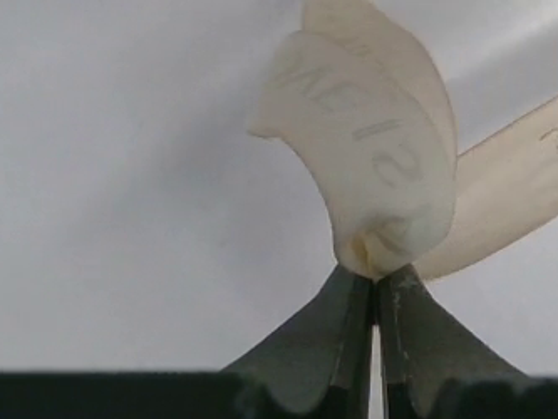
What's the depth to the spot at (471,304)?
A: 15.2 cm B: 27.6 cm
B
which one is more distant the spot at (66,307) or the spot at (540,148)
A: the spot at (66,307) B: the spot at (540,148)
A
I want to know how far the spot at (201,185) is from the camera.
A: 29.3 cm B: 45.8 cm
A
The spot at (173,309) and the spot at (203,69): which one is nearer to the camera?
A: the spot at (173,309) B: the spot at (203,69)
B
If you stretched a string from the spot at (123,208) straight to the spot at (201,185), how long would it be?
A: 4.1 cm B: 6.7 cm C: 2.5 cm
A
